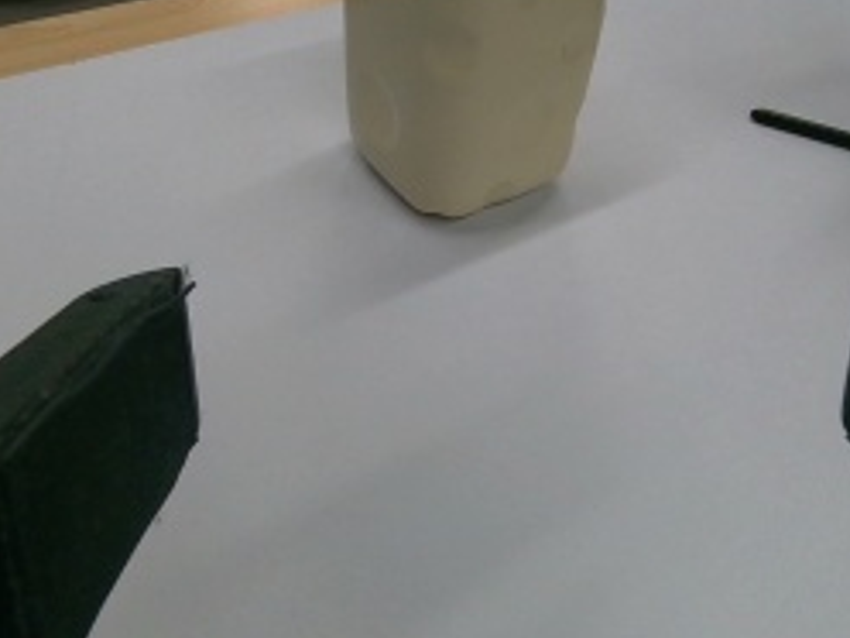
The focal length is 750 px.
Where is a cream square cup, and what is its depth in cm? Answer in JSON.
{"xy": [481, 42], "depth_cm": 25.0}
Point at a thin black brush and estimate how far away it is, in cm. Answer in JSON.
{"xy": [824, 135], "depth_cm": 37.5}
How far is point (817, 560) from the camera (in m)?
0.217
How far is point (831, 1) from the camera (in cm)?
49.8
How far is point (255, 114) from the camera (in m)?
0.357
